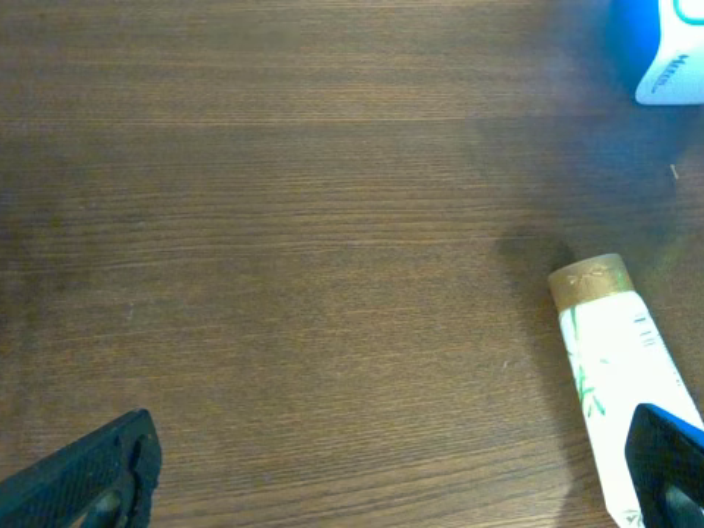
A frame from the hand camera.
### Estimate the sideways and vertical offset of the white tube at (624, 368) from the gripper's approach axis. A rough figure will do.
right 5 inches and down 4 inches

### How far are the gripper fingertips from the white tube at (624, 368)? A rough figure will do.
9 inches

